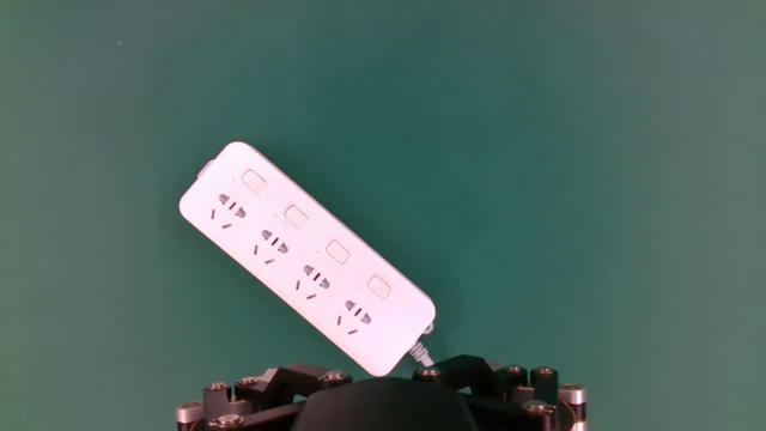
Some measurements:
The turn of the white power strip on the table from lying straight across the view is 41°.
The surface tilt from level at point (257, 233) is 1°.
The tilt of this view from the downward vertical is 1°.
